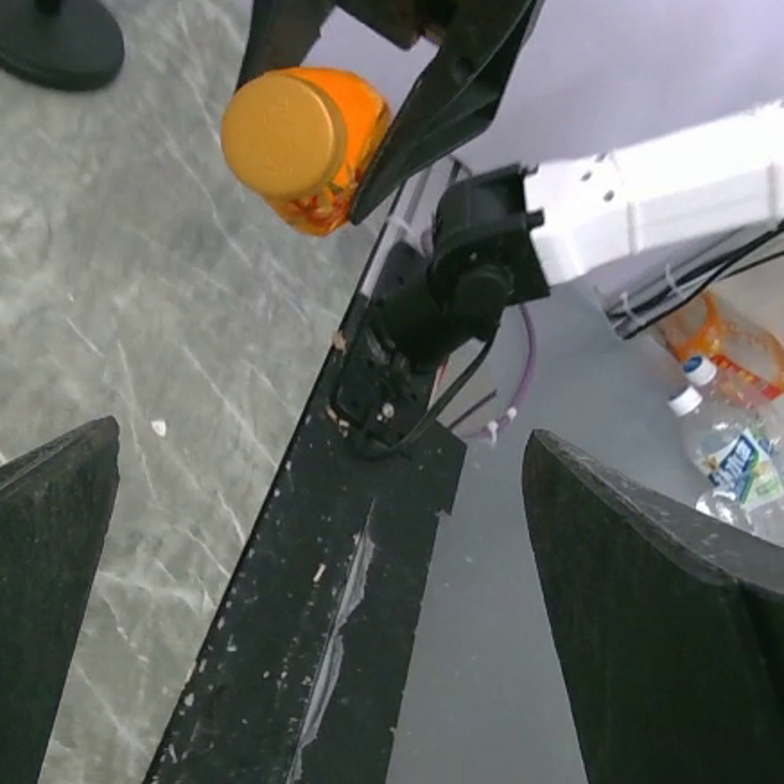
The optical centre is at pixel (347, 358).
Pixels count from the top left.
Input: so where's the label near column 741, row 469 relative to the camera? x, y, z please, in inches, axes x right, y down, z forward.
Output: (15.2, 4.3, 26.9)
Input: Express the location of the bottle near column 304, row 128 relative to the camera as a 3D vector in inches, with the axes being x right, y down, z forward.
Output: (-0.6, -2.9, 9.0)
